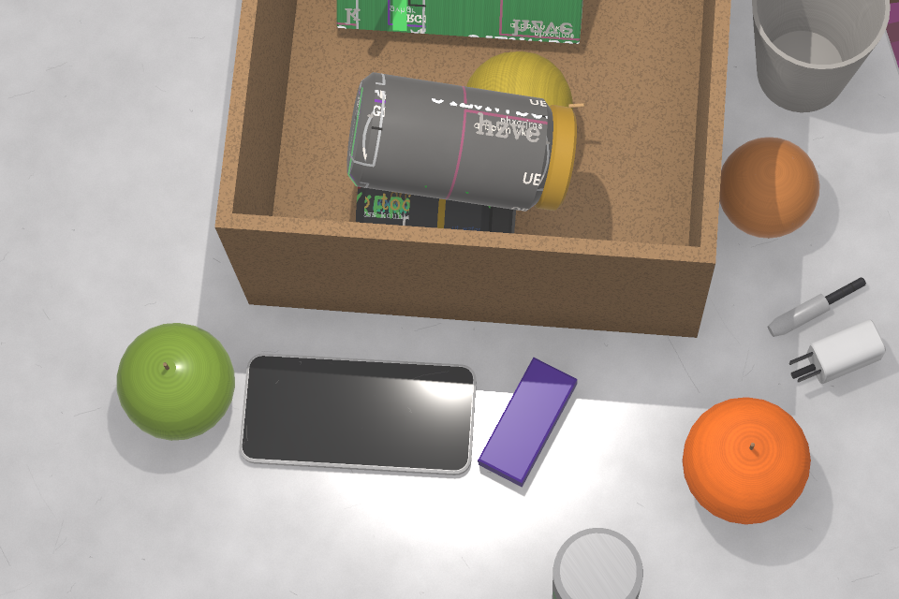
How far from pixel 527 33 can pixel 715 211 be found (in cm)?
25.0

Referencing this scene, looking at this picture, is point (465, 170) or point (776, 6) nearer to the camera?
point (465, 170)

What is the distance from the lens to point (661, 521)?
59.03 inches

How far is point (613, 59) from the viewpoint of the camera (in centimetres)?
158.6

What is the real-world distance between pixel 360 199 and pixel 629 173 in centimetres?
19.2

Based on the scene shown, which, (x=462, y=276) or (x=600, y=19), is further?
(x=600, y=19)

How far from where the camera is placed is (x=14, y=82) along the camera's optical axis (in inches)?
63.03

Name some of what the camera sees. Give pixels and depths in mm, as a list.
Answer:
- cup (815, 44): 1582 mm
- ball (769, 187): 1491 mm

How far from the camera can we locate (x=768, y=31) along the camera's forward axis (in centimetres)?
156.1

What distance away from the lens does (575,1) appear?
1.545 metres

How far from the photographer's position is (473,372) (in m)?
1.524

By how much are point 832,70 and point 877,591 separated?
334 millimetres

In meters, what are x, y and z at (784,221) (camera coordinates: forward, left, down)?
(1.501, -0.217, -0.051)

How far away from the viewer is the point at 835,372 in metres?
1.495

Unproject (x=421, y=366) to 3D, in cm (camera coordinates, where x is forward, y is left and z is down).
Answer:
(152.5, 1.8, 4.4)

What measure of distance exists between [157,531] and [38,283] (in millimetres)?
191

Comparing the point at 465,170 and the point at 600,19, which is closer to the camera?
the point at 465,170

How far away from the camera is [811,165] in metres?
1.508
